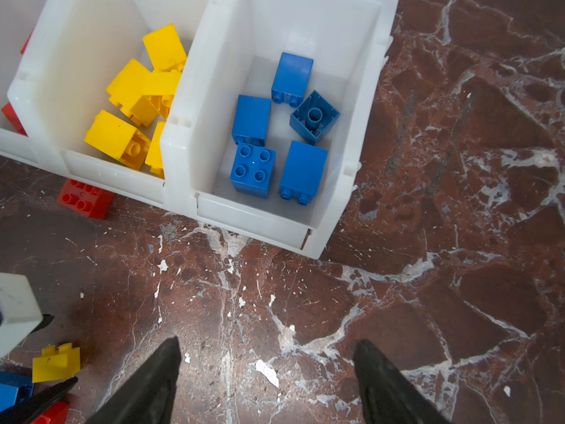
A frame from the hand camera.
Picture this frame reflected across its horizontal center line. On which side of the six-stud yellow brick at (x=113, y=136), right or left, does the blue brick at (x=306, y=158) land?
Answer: right
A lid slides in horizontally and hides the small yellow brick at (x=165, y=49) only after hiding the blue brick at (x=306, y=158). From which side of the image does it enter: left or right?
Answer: right
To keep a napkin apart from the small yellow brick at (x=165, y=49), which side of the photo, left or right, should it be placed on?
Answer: right
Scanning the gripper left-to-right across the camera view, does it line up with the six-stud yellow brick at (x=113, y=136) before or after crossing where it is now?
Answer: before
